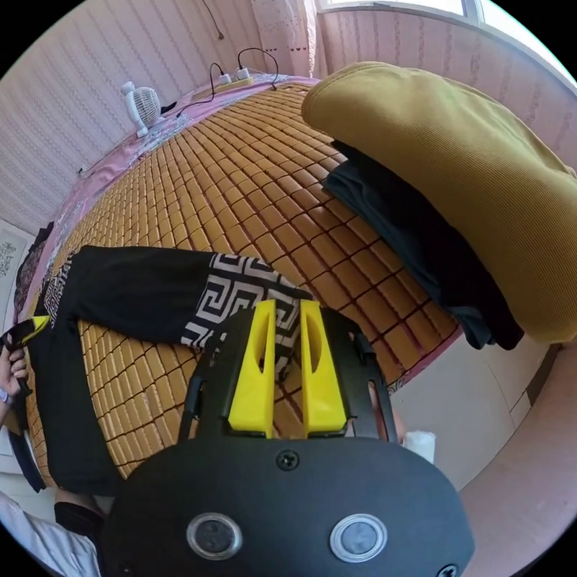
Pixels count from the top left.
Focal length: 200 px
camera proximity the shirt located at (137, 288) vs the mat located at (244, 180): the shirt
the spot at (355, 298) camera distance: 16 centimeters
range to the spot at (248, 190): 24 centimeters
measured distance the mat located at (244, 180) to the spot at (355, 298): 22 centimeters
